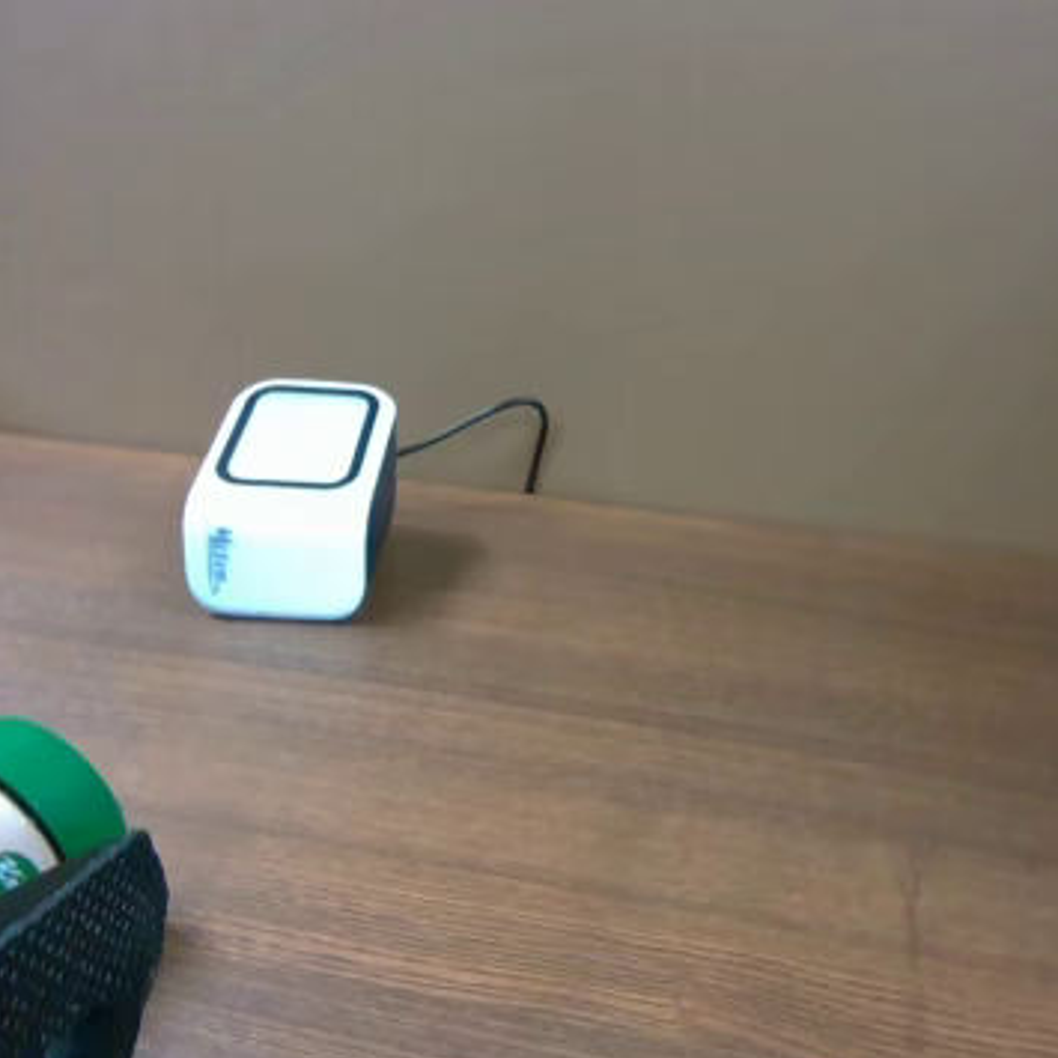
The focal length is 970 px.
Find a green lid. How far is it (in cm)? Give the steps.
Position in the image: (13, 749)
Edges: (19, 803), (65, 740)
Span in pixels = √((65 - 19)² + (803 - 740)²) = 78 px
True span ≈ 2.2 cm
Depth = focal length · true span / span in pixels = 970 · 2.2 / 78 = 27.4 cm
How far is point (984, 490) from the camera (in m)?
0.61
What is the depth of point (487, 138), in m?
0.55
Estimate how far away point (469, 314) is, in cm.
60.0
